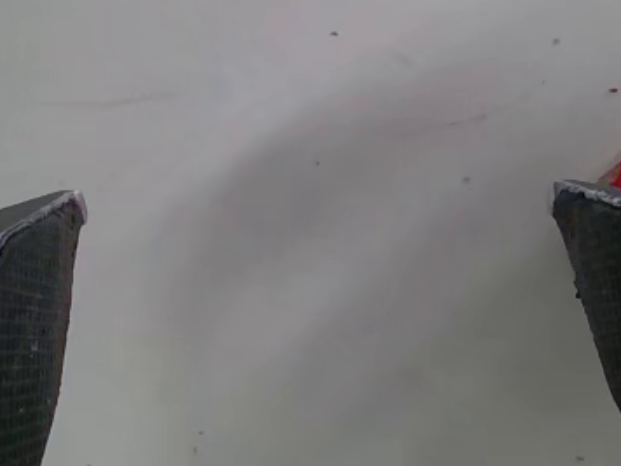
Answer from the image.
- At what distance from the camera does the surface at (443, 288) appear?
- 14.1cm
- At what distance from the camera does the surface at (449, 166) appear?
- 15.3cm
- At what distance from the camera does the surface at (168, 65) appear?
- 17.4cm
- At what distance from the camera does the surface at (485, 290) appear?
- 13.9cm
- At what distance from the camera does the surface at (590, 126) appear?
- 15.1cm
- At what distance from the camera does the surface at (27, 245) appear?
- 7.9cm
